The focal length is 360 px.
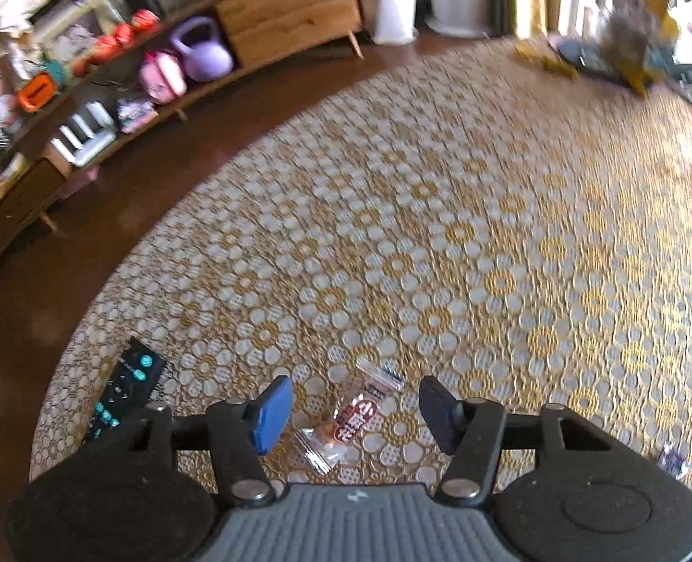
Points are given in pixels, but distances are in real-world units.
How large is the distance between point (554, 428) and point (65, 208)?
1.936 metres

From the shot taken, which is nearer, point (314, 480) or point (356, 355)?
point (314, 480)

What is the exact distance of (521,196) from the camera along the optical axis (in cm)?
24.1

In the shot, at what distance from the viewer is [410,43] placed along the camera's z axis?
4.315 ft

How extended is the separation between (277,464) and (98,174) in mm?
1770

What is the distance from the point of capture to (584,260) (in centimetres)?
20.6

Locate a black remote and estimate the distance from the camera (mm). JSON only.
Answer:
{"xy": [125, 391], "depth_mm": 212}

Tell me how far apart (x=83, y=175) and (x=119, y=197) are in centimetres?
23.2

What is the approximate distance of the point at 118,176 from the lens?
4.277 ft

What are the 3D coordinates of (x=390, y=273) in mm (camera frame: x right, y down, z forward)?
(28, -5, 232)

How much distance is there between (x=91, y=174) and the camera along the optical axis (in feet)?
4.384

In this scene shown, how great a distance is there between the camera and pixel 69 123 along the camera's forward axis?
1070 millimetres

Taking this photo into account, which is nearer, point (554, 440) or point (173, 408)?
point (554, 440)

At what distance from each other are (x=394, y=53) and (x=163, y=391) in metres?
1.514

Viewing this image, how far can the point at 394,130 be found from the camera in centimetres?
30.1

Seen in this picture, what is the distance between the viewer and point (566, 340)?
185 mm

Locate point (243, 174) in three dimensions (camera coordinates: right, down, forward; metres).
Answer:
(-0.094, -0.098, 0.312)

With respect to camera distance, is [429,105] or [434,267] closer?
[434,267]
